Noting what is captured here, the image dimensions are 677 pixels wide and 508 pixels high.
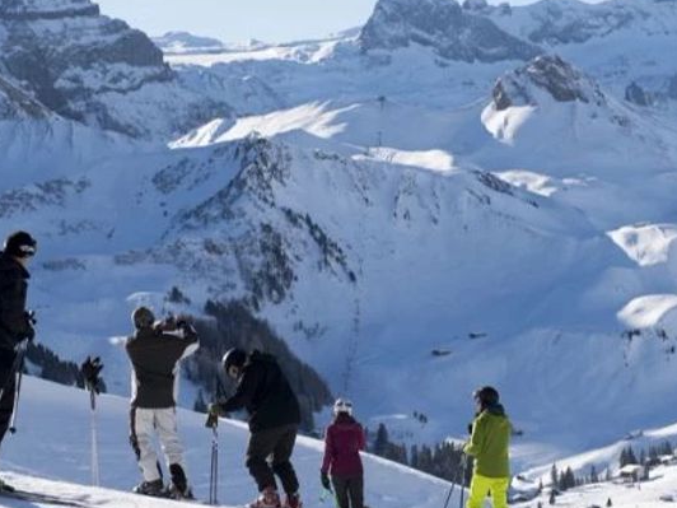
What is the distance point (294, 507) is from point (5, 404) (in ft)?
17.0

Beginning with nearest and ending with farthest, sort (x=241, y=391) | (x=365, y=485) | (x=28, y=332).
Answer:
(x=28, y=332) → (x=241, y=391) → (x=365, y=485)

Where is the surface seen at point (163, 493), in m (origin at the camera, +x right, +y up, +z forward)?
(-2.54, -3.48, 19.38)

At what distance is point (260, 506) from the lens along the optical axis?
61.3ft

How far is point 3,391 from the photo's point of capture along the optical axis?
15519 mm

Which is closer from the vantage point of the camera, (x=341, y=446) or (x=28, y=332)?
(x=28, y=332)

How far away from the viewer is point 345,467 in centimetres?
2019

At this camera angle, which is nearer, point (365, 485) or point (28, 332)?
point (28, 332)

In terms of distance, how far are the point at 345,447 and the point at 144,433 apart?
3149mm

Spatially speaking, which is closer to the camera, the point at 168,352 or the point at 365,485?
the point at 168,352

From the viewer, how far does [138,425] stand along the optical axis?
18694mm

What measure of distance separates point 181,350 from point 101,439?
15.1m

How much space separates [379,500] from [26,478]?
14.4 metres

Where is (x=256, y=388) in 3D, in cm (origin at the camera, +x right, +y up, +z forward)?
(-114, -188, 1857)

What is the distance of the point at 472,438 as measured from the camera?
63.7ft

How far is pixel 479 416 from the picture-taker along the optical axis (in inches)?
766

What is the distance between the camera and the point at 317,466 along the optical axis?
34.0 m

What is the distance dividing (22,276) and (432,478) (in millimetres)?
22702

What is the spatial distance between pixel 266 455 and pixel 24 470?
11.6 metres

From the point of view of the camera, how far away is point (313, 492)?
32.7 metres

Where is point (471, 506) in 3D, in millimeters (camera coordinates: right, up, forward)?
(1971, -3736, 19762)

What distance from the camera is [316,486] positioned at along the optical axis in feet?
109

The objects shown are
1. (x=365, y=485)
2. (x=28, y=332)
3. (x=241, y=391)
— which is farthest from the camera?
(x=365, y=485)
